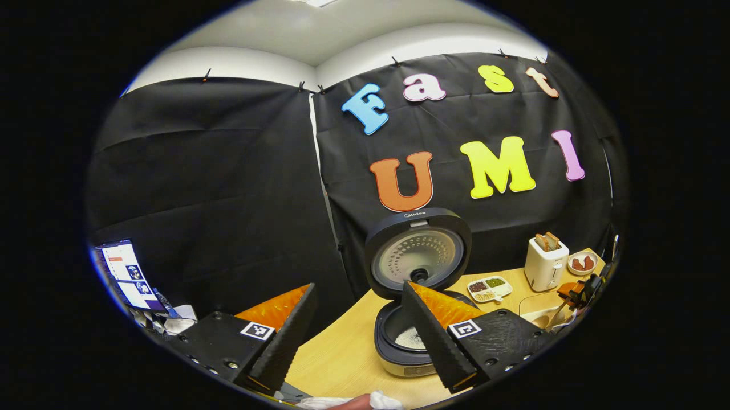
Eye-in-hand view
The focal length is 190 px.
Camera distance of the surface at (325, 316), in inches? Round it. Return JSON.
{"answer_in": 33}
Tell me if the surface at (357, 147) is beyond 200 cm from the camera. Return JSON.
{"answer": false}
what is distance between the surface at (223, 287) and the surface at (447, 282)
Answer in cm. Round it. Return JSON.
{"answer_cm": 82}
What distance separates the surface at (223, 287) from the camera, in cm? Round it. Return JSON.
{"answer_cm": 52}
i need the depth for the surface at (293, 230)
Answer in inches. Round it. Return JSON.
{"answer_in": 33}
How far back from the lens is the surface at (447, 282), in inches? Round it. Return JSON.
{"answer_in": 14}
